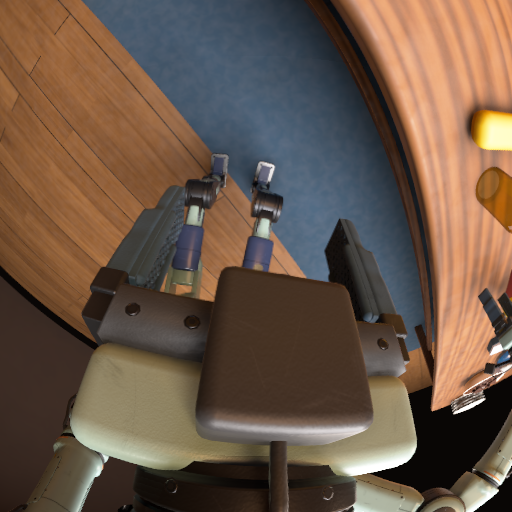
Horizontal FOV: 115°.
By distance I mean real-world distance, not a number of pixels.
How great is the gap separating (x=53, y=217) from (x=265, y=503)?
180.2 centimetres

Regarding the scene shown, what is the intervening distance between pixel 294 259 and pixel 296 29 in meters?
1.119

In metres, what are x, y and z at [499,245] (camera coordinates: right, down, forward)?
(0.498, -0.021, 0.352)

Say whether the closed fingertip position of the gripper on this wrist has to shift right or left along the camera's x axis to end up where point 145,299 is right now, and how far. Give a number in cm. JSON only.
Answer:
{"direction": "left", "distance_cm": 3.5}

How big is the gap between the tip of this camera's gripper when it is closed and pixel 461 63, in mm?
333

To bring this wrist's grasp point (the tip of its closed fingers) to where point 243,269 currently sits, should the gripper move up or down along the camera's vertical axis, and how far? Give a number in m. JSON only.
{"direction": "down", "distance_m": 0.025}

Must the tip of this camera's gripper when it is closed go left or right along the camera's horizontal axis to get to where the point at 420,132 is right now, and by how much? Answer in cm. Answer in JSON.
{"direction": "right", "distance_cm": 20.6}

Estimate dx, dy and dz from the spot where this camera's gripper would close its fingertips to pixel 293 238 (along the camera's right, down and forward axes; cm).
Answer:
(19.0, -6.8, 114.3)

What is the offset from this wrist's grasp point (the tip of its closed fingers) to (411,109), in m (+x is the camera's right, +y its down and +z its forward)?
(0.186, -0.155, 0.076)

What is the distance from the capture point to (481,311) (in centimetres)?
49.9

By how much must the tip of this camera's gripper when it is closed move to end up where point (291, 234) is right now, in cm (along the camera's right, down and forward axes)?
(17.8, -8.7, 112.7)

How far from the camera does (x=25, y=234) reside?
1353 mm

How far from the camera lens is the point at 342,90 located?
0.807m

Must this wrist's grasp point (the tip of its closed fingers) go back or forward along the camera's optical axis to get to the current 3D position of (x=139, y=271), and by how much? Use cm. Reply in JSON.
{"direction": "back", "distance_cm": 6.7}

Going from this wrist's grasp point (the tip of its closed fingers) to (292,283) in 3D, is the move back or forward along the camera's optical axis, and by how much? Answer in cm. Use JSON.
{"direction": "back", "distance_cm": 10.1}

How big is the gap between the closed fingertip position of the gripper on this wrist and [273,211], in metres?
0.555

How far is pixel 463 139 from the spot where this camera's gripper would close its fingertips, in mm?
326

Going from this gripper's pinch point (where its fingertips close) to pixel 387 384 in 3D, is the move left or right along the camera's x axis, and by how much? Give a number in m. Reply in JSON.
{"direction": "right", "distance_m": 0.036}

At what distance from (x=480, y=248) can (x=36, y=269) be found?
2.619 meters

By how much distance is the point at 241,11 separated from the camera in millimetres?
619
